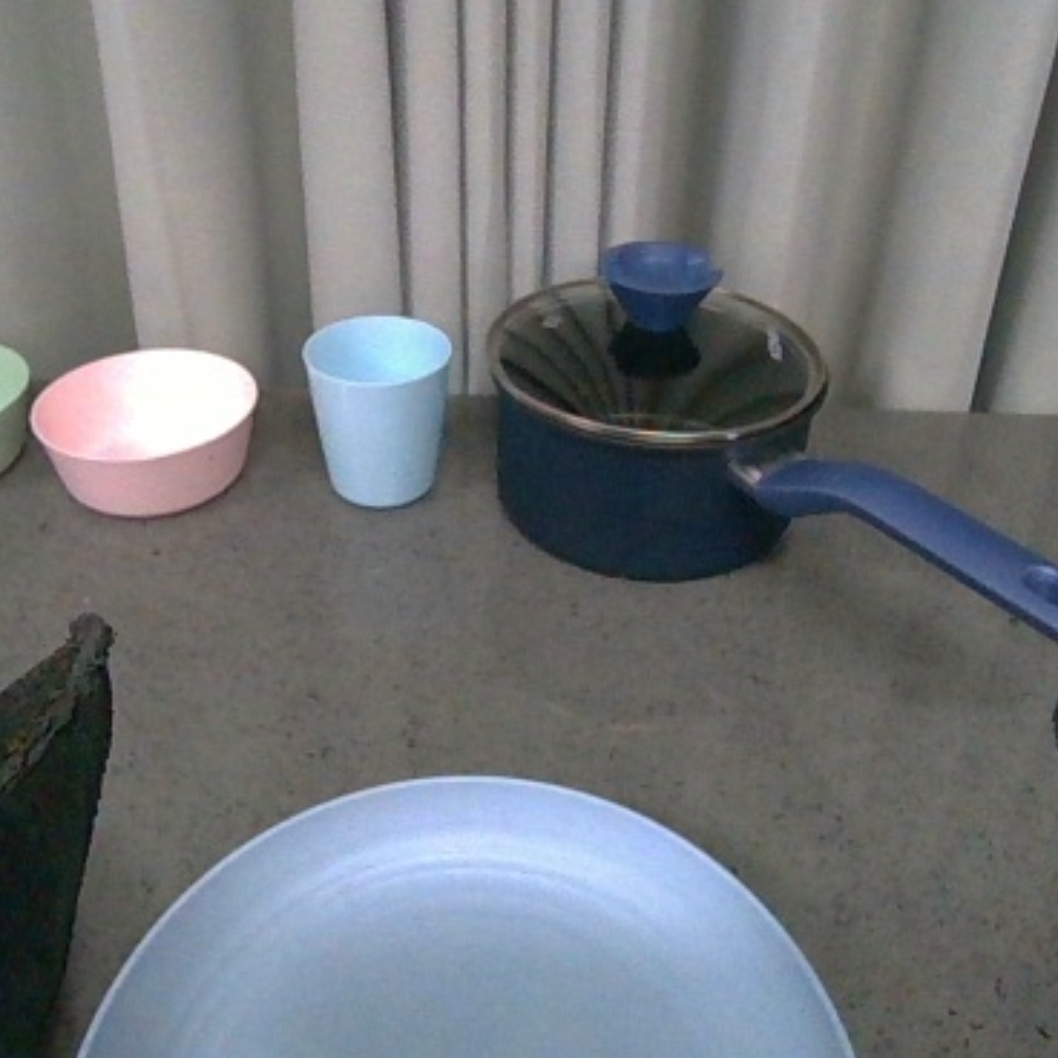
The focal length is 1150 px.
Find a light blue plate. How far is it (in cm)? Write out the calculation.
Location: (467, 950)
Endpoints: (148, 934), (786, 934)
Apparent size = 786 − 148 = 638 px
Physical size ≈ 19.8 cm
Depth = focal length × physical size / apparent size = 1150 × 19.8 / 638 = 35.7 cm
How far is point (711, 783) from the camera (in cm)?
44.7
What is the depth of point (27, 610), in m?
0.530
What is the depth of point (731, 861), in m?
0.416
